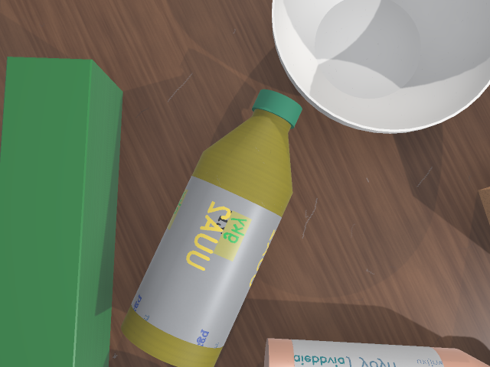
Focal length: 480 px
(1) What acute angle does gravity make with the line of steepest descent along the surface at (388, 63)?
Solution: 90°.
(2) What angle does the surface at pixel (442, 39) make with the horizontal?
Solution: 46°.
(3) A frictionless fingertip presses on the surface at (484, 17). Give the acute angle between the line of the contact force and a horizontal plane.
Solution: 21°.
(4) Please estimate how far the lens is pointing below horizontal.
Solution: 86°.
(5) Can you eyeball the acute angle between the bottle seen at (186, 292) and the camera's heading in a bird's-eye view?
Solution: 22°.
